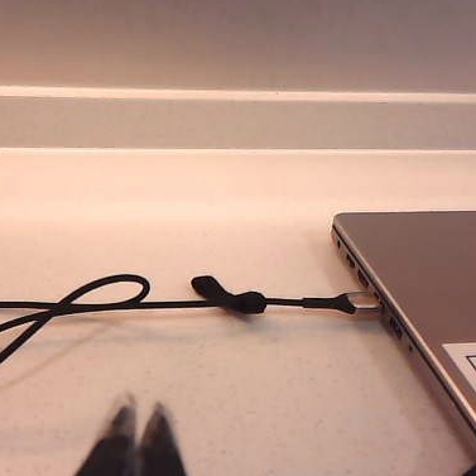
How much space is there between your fingertips and the laptop? -> 10.5 inches
